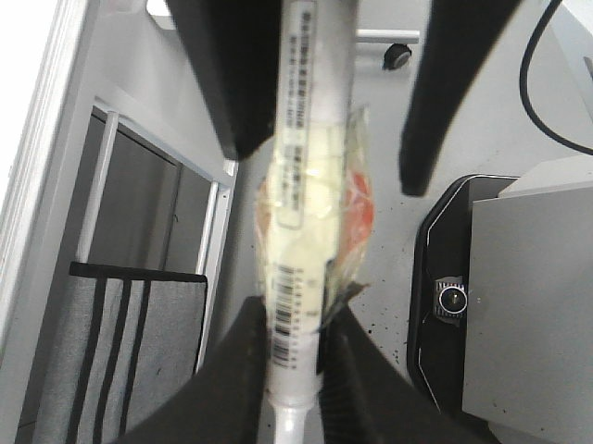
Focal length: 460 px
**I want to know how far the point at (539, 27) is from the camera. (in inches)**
Roughly 12.6 inches from the viewpoint.

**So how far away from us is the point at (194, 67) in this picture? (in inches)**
About 3.6 inches from the camera.

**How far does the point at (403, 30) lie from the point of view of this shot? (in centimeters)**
About 105.4 centimeters.

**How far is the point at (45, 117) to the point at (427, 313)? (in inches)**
My estimate is 30.2 inches.

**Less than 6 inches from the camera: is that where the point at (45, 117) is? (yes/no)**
No.

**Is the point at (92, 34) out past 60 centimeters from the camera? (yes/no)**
No.

